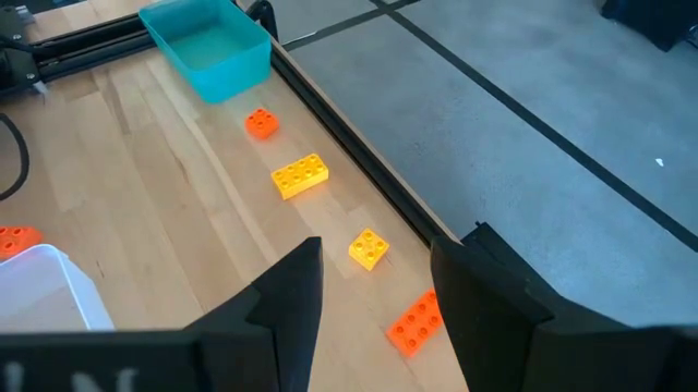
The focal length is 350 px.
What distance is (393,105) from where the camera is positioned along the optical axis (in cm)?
164.4

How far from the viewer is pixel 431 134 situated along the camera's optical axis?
1561mm

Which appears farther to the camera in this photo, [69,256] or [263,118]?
[263,118]

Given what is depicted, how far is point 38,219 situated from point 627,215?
1.76m

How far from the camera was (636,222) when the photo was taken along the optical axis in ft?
4.50

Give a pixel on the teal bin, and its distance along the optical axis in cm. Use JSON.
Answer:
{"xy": [207, 46], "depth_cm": 58.6}

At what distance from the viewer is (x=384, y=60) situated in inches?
71.49

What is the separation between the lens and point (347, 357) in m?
0.35

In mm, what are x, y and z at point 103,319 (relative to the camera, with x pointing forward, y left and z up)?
(341, 239, -120)

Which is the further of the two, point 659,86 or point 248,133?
point 659,86

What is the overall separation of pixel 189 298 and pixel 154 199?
0.14m

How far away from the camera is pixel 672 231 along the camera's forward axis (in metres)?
1.36

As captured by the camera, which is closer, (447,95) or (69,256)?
(69,256)

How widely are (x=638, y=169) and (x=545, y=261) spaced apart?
0.68 meters

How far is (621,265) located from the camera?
4.194ft

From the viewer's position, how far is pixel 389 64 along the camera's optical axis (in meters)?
1.80

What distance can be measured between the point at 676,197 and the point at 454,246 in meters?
1.88

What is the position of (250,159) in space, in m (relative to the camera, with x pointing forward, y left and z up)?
(0.474, 0.132, 0.048)
